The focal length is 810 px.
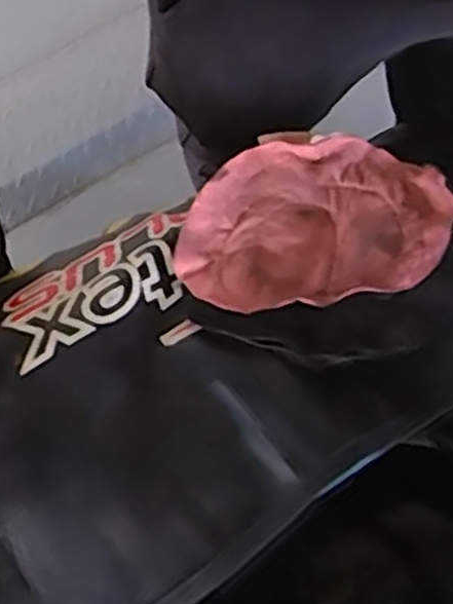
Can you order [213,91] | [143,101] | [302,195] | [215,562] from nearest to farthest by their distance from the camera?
[215,562]
[302,195]
[213,91]
[143,101]

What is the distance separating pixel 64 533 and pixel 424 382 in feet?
0.70

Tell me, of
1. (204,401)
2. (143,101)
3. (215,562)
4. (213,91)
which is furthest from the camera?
(143,101)

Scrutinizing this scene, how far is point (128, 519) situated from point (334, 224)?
0.23 m

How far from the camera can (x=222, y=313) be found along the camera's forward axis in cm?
49.5

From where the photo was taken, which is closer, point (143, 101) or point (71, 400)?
point (71, 400)

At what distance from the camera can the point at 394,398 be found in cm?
46.6

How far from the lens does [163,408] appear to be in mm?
476

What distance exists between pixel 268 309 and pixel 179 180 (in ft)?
2.99

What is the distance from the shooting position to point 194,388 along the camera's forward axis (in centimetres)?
48.2

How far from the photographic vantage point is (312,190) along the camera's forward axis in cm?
54.6

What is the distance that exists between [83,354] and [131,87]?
1.02 meters

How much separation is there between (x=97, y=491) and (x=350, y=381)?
0.15 meters

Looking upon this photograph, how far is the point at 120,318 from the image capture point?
504 millimetres

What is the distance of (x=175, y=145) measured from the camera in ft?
4.55

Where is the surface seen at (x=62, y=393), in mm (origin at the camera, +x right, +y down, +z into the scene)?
(-97, 54, 477)

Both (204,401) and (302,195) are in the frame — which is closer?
(204,401)

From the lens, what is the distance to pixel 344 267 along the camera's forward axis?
516mm

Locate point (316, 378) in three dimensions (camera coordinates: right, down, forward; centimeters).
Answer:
(5.1, 4.3, 47.6)

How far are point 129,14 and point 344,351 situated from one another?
1103 millimetres

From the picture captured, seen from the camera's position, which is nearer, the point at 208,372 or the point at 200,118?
the point at 208,372

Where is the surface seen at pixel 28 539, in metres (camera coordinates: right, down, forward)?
(-0.107, 0.128, 0.443)

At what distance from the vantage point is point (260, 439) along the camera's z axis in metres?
0.46
